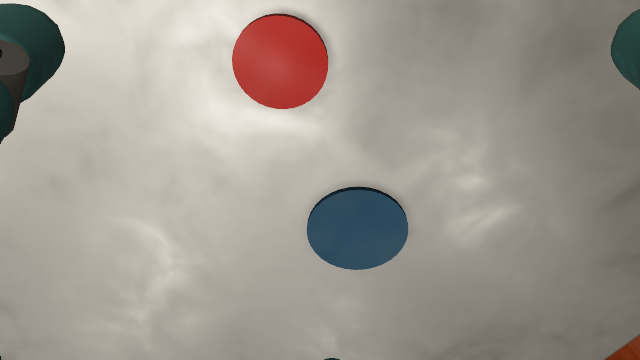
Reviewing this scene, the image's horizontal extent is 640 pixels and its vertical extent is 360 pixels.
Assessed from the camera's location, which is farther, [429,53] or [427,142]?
[427,142]

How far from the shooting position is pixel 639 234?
0.338 m

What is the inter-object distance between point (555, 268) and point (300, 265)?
0.186 m

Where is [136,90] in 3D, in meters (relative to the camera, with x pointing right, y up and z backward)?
(-0.109, 0.053, -0.292)

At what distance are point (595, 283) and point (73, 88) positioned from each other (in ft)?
1.250

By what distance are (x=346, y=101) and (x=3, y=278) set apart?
300mm

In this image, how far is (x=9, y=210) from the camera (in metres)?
0.343

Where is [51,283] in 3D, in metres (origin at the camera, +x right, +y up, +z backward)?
(-0.207, -0.080, -0.380)

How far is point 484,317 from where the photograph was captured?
386mm

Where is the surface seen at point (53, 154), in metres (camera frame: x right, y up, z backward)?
(-0.172, 0.016, -0.317)

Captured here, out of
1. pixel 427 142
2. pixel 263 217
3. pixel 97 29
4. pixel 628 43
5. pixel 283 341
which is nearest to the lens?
pixel 628 43

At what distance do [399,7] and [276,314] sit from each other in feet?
0.818

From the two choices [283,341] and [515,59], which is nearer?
[515,59]

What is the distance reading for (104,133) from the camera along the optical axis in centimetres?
30.8

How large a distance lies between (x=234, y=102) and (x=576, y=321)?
0.311 m

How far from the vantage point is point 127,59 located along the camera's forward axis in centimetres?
28.2

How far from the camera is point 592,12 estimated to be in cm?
26.0

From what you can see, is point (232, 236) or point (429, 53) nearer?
point (429, 53)

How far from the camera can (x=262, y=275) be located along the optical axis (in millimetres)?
369

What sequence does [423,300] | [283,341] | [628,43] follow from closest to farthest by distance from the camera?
[628,43] → [423,300] → [283,341]

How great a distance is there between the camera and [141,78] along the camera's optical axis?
28.7cm

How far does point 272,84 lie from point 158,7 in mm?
73

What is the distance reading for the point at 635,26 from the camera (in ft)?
0.419
